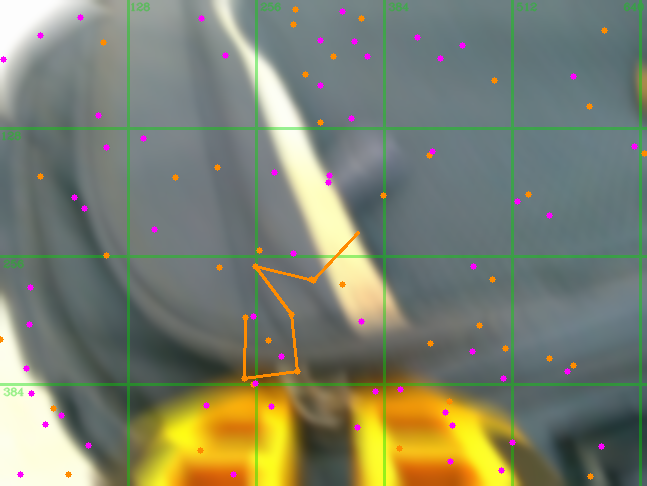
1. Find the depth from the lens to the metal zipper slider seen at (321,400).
7.8cm
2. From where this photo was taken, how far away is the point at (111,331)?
10.3cm
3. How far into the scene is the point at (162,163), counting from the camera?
10.2cm
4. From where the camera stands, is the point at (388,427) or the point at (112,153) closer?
The point at (388,427)
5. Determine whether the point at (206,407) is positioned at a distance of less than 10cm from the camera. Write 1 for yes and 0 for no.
1
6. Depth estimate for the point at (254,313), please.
8.0cm
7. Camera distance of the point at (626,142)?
9.2cm
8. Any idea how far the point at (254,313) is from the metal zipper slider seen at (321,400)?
2.2cm
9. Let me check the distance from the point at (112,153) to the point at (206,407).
7.3cm
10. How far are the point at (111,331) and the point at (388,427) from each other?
7.5cm
